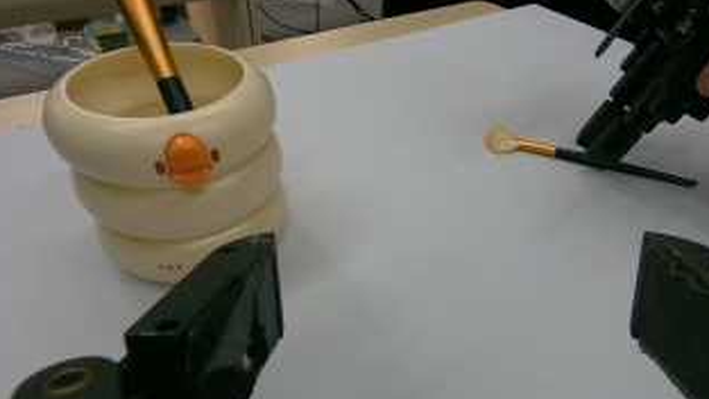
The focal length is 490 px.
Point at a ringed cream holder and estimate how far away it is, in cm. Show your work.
Position in the image: (177, 175)
Opposite edges: (77, 196), (275, 106)
Size in pixels = √((275 - 77)² + (196 - 106)²) = 217 px
Actual size ≈ 10.1 cm
Distance = focal length × actual size / size in pixels = 490 × 10.1 / 217 = 22.8 cm
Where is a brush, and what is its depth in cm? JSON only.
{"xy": [504, 141], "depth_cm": 39.5}
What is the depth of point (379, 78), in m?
0.471
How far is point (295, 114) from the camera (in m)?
0.409
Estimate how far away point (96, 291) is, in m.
0.258
